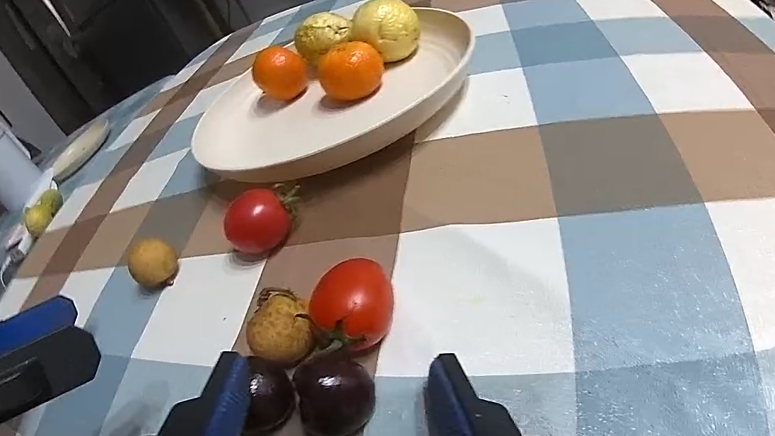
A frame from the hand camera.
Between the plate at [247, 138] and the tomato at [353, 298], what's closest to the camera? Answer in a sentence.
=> Between the plate at [247, 138] and the tomato at [353, 298], the one more in the foreground is the tomato.
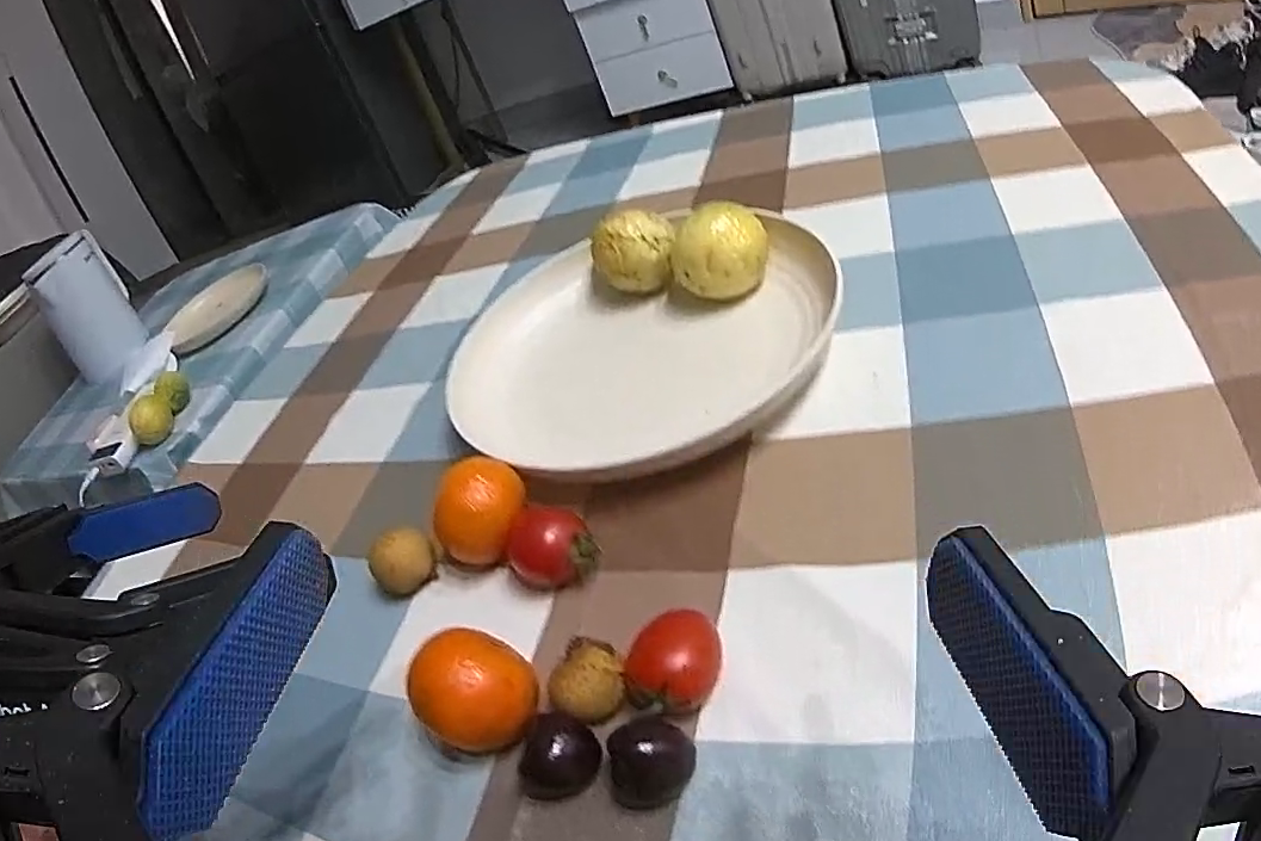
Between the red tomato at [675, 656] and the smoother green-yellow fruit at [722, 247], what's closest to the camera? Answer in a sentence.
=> Between the red tomato at [675, 656] and the smoother green-yellow fruit at [722, 247], the one more in the foreground is the red tomato.
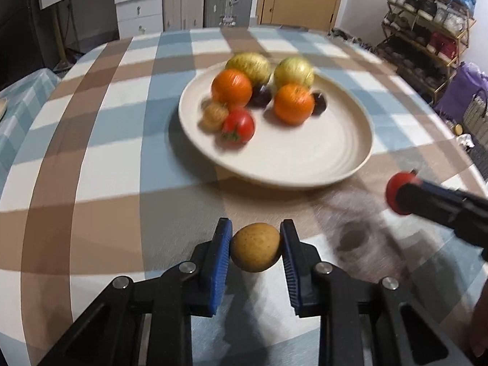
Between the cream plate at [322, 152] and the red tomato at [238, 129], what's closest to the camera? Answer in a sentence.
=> Between the cream plate at [322, 152] and the red tomato at [238, 129], the one more in the foreground is the red tomato.
